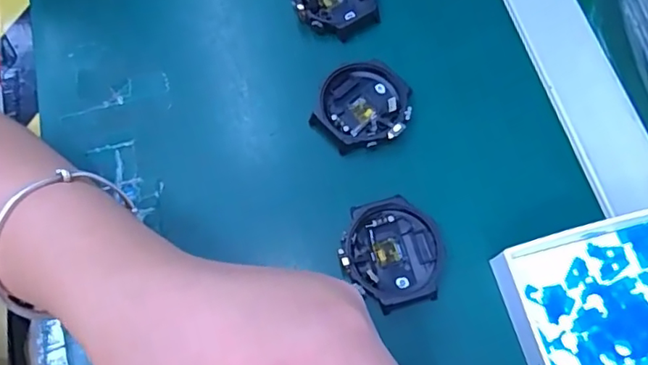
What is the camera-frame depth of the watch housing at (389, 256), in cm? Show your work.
Edges: (388, 198), (388, 313)
Physical size across the line of sight: about 5.8 cm
Size in the image = 313 - 198 = 115 px
Focal length: about 530 px
Depth = focal length * physical size / size in the image = 530 * 5.8 / 115 = 26.7 cm
